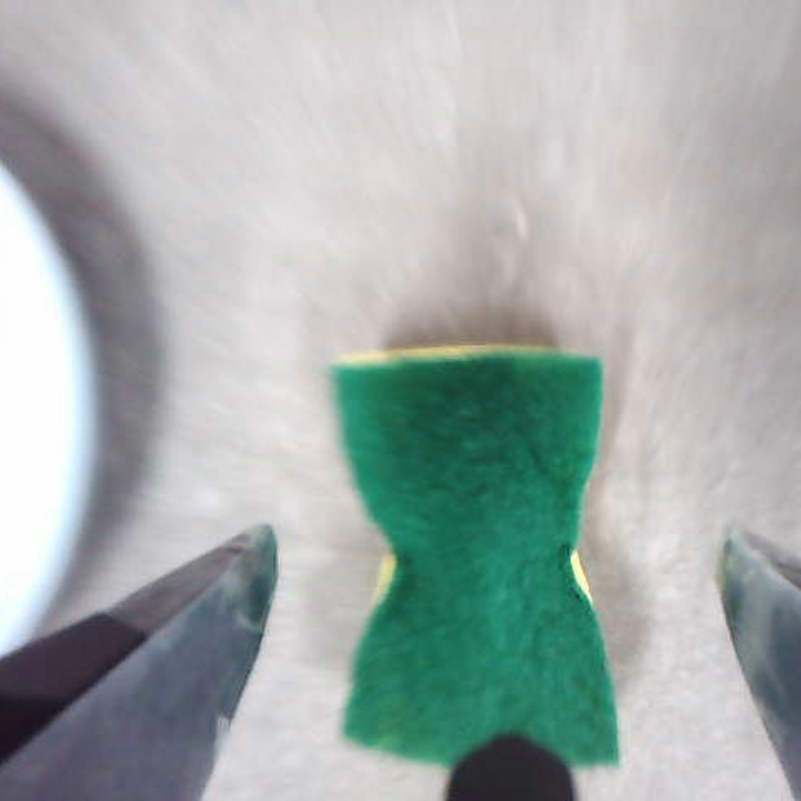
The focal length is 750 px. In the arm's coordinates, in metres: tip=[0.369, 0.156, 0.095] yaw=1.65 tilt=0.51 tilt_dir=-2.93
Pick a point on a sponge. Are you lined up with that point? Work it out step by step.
Sponge: pixel (474, 541)
Going straight down, the gripper lands at: (509, 533)
Offset right in the picture ≈ -0.008 m
Offset up in the picture ≈ -0.001 m
Picture right, in the arm's axes = (cos(yaw), sin(yaw)) = (cos(1.65), sin(1.65)) = (-0.079, 0.997)
Picture up, in the arm's axes = (-sin(yaw), cos(yaw)) = (-0.997, -0.079)
Move = offset right · picture right + offset up · picture up = -0.008 · (-0.079, 0.997) + (-0.001) · (-0.997, -0.079) = (0.002, -0.008) m
New position = tip + move = (0.369, 0.156) + (0.002, -0.008) = (0.371, 0.148) m
Length of the move = √(0.002² + (-0.008)²) = 0.008 m
Lined up (within 0.02 m)? 0.008 < 0.02, so yes
